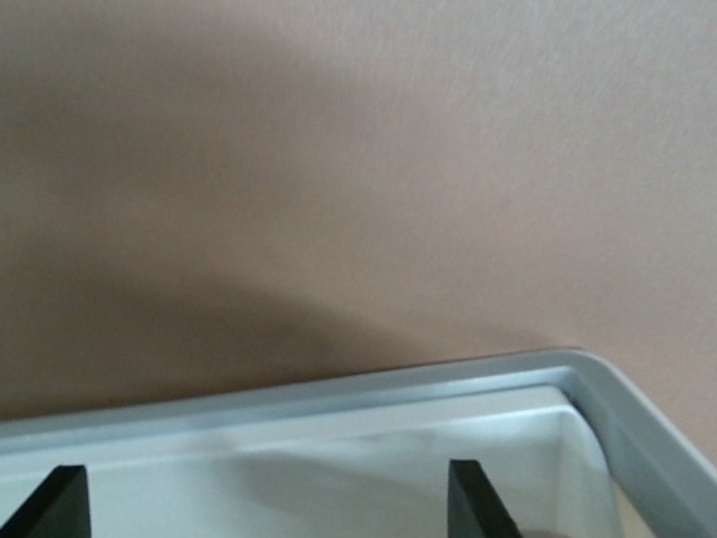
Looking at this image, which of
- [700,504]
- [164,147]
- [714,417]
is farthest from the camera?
[714,417]

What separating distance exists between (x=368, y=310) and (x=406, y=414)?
0.033m

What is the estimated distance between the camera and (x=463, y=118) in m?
0.171

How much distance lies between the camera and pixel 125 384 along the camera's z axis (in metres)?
0.196

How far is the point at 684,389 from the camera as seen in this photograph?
217mm

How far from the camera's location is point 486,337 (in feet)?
0.659

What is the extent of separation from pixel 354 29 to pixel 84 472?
131 millimetres

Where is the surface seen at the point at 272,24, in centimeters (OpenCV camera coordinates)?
(-2.2, -6.4, 15.5)

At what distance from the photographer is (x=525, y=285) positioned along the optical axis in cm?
19.4

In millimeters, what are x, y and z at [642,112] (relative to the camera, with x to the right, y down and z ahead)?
(79, -44, 175)

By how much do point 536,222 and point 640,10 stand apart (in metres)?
0.063

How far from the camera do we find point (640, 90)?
17.2cm

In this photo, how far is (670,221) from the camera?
0.190 m

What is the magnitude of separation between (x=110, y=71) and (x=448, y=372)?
13.3 cm

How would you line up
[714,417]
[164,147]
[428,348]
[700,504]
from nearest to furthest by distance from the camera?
[700,504], [164,147], [428,348], [714,417]

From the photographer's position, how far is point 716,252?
0.196 metres

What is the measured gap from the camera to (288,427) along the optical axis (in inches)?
7.18

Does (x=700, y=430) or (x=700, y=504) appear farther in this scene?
(x=700, y=430)

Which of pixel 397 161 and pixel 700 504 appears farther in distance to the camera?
pixel 397 161

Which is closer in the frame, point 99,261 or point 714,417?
point 99,261

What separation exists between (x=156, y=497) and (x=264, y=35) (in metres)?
0.137

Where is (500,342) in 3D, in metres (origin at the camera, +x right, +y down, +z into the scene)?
(0.046, 0.023, 0.202)

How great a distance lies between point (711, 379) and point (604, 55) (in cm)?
11.9
